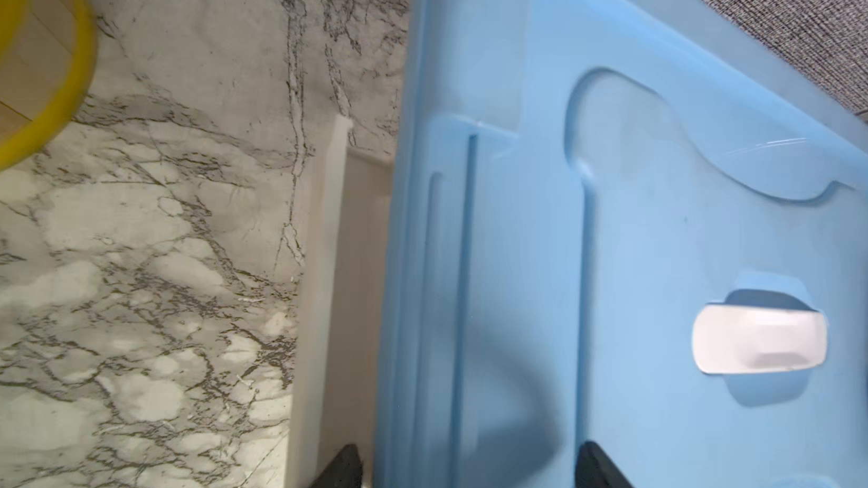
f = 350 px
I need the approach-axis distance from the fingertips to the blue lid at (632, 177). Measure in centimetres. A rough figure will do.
6 centimetres
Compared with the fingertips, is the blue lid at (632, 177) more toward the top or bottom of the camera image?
top
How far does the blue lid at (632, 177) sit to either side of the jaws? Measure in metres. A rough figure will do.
right by 0.06 metres
